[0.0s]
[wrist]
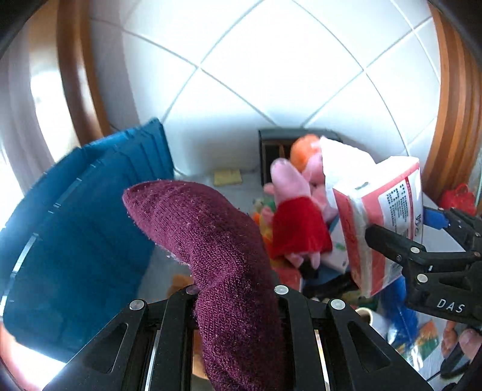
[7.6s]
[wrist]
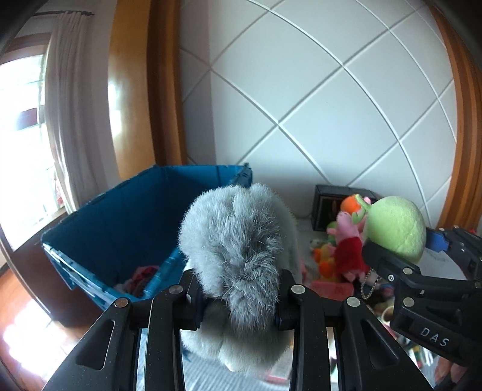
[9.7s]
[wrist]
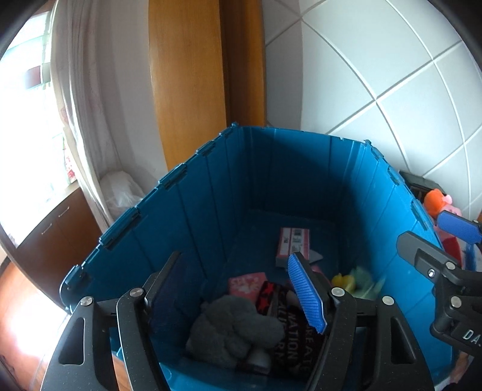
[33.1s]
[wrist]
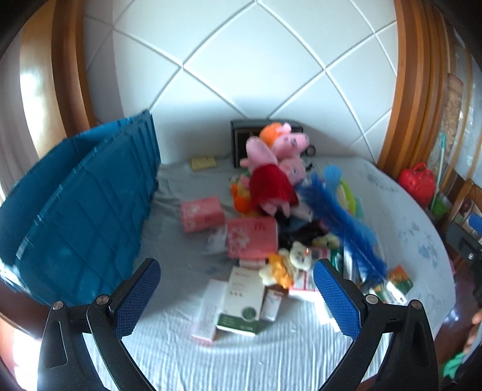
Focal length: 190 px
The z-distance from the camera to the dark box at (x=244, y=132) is 65.7 cm.
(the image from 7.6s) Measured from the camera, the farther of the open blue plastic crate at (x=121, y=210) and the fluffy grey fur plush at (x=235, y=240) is the open blue plastic crate.
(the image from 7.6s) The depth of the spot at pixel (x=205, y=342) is 7.5 cm.
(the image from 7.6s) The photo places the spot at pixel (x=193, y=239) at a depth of 8.8 cm.
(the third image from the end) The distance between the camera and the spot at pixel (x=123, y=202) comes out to 54.7 cm.
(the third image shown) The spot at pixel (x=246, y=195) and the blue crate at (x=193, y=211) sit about 31.4 cm from each other.
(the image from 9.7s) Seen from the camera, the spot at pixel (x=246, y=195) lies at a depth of 60.7 cm.
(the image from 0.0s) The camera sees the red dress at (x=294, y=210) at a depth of 29.8 cm.
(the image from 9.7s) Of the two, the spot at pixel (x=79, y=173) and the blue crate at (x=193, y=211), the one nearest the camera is the blue crate at (x=193, y=211).
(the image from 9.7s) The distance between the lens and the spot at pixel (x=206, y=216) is 36.8 cm.
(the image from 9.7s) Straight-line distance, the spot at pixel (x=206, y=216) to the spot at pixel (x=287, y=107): 54.0 cm.
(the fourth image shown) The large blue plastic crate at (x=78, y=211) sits 19.0 cm from the camera.
